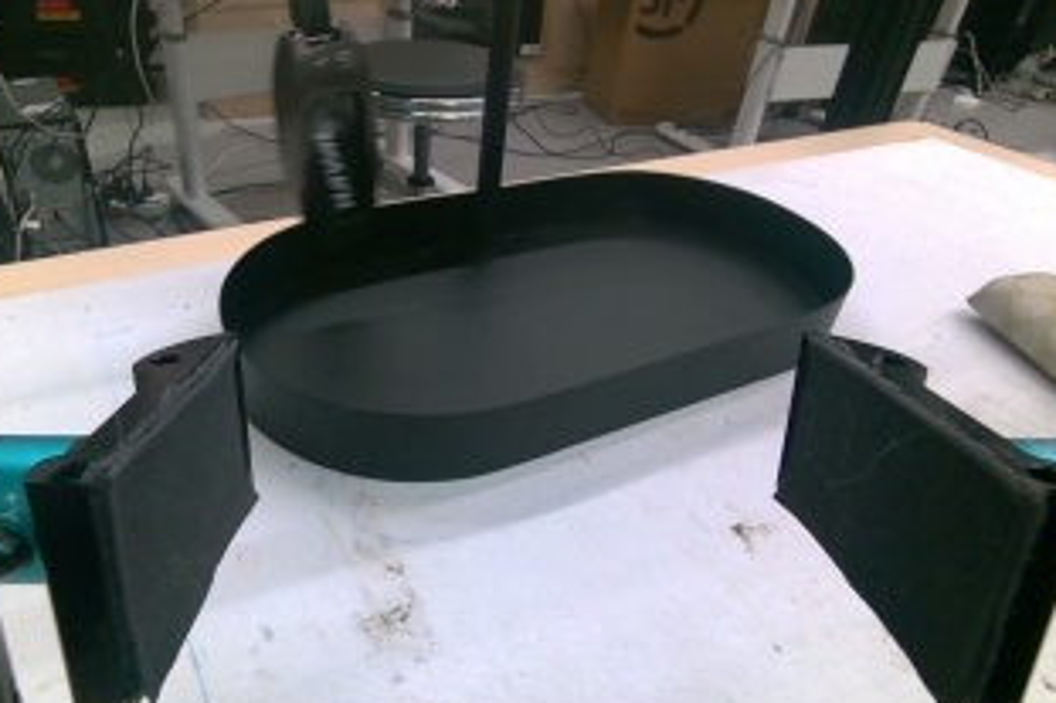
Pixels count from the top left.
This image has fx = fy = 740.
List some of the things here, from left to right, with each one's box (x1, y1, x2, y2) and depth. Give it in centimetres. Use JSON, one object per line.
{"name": "black oval tray", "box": [221, 173, 852, 482], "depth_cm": 32.5}
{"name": "black round stool", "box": [363, 41, 489, 190], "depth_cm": 107.8}

